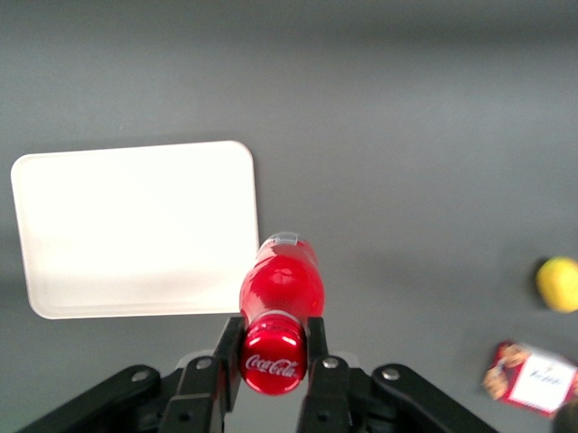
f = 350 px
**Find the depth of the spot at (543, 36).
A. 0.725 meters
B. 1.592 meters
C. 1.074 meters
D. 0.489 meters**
D

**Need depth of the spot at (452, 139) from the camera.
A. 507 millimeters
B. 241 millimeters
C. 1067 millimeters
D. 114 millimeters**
A

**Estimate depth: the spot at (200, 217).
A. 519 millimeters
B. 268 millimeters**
A

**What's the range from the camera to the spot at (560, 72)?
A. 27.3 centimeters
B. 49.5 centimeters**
B

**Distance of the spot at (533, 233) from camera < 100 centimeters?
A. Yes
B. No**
A

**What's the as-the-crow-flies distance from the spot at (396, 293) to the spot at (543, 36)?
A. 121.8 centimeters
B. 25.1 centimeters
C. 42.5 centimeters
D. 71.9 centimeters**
C

